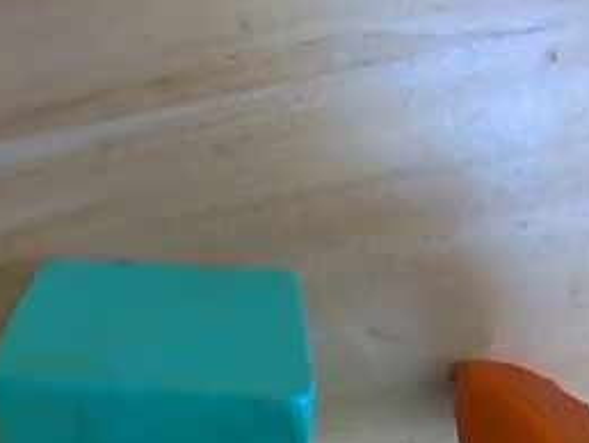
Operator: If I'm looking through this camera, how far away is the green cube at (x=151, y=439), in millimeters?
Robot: Around 105 mm.
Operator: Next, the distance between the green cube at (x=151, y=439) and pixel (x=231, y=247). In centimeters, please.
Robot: Around 4.2 cm.
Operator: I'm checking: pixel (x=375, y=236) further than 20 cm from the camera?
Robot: No.
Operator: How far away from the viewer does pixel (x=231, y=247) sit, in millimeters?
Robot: Around 141 mm.
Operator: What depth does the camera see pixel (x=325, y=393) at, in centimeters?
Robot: Around 15.0 cm.
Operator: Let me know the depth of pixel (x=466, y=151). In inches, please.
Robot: Around 5.4 in.
